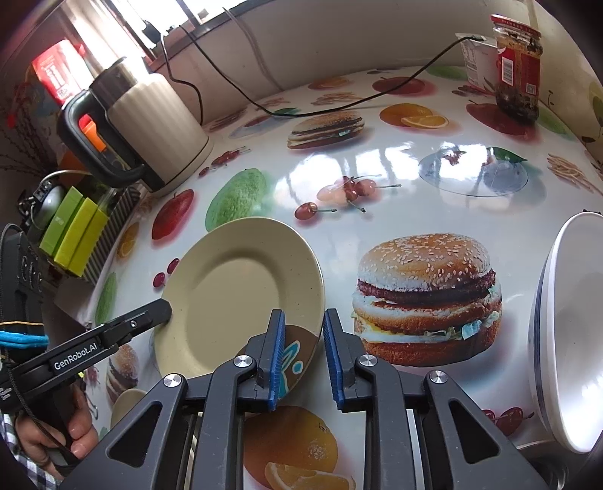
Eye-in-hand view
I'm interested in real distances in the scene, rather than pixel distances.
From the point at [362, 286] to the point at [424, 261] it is 4.3 cm.
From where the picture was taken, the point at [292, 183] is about 21.1 cm away.
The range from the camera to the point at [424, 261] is 13.0 cm.
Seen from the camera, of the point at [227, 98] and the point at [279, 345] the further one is the point at [227, 98].
